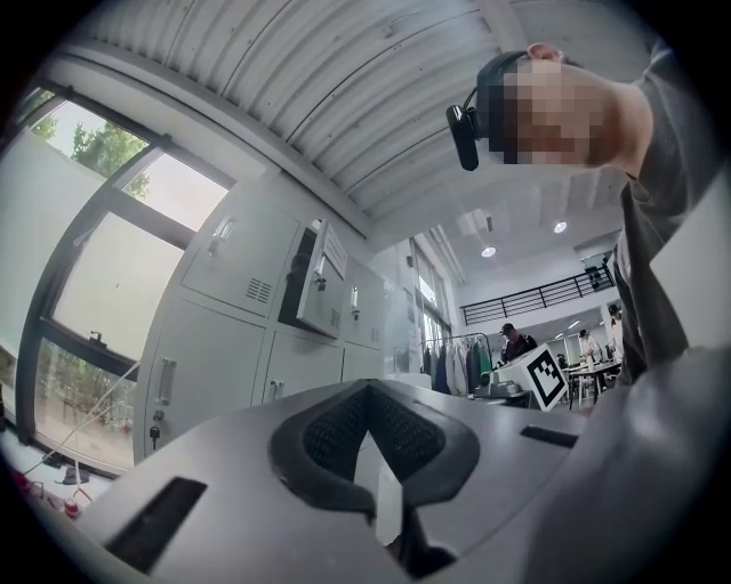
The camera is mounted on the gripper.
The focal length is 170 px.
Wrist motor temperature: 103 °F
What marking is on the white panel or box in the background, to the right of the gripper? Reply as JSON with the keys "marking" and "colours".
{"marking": "square blocky marker pattern", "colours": ["black", "white"]}
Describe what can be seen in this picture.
A fisheye view looks past a dark gripper towards pale metal storage units, one with its door open, beside large windows. Someone with a blurred face and a device on their head leans in at the upper right. Further back are hanging clothes, a few more people and a railing on an upper level.
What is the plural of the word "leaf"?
The plural of "leaf" is "leaves".
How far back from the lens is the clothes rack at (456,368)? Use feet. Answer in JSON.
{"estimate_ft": 6.2}
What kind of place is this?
A bright indoor workspace with lockers
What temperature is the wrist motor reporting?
103 °F
